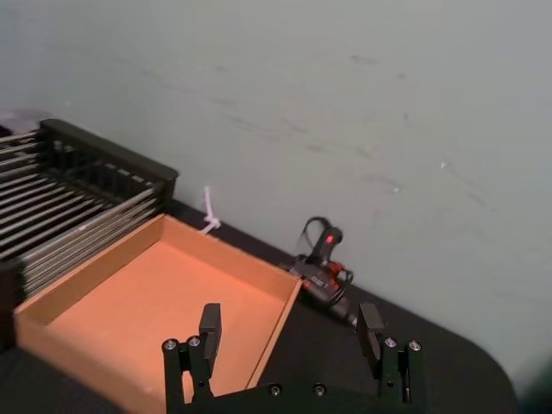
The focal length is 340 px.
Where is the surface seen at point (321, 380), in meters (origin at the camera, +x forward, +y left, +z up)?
(0.343, -0.044, -0.171)

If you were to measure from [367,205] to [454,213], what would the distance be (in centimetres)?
10.7

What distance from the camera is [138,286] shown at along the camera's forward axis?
0.376 m

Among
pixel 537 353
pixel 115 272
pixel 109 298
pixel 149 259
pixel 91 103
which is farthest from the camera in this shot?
pixel 91 103

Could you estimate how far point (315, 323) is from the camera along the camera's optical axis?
0.409 meters

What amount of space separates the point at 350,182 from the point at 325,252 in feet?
0.326

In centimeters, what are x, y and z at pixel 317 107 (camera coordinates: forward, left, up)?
(43.3, -5.1, 13.4)

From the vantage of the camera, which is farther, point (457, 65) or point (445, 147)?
point (445, 147)

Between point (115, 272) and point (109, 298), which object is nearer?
point (109, 298)

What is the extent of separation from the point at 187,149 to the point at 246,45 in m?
0.178

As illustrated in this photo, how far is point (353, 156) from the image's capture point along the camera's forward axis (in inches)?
17.38

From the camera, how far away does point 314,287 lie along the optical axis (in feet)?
1.374

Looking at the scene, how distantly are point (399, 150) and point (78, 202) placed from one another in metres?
0.430

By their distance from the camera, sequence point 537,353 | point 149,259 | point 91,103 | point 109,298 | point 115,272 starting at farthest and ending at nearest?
point 91,103 > point 537,353 > point 149,259 > point 115,272 > point 109,298

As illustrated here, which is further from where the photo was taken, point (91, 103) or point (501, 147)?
point (91, 103)

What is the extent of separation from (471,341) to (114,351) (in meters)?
0.447

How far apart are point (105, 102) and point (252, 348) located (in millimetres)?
455

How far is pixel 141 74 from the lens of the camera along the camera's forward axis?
0.507 metres

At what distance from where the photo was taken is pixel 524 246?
1.359 ft

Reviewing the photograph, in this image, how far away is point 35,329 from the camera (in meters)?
0.267

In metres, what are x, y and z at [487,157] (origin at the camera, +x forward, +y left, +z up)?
(0.390, -0.243, 0.063)

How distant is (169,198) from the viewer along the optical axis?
44.4cm

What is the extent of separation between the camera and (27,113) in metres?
0.560
